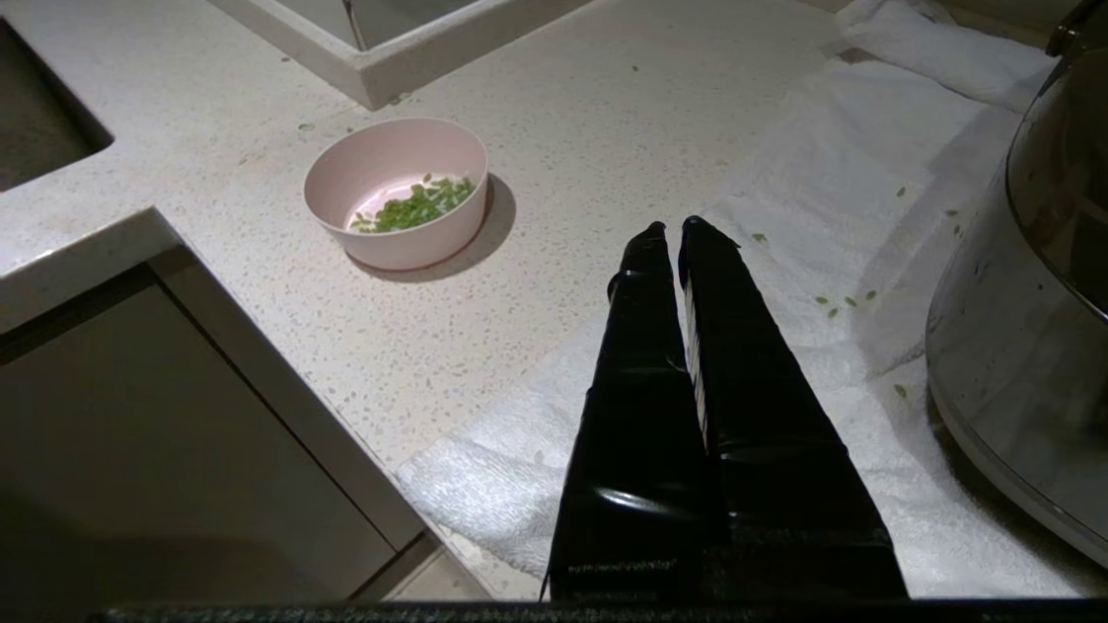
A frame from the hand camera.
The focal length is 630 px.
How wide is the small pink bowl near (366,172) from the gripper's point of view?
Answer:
4.7 in
